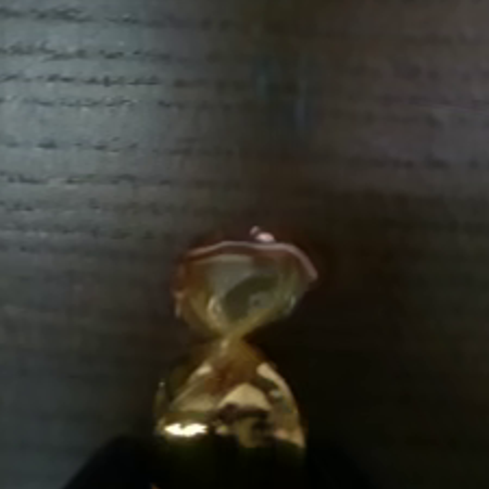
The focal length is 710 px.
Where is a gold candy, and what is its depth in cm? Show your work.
Pixel: (227, 418)
Opposite edges: (156, 412), (303, 424)
Span in pixels = sqrt((303 - 156)**2 + (424 - 412)**2) = 147 px
Physical span ~ 1.8 cm
Distance = focal length * physical span / span in pixels = 710 * 1.8 / 147 = 8.7 cm
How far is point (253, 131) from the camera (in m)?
0.10
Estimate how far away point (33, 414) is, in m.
0.10
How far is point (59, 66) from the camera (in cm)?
9.7
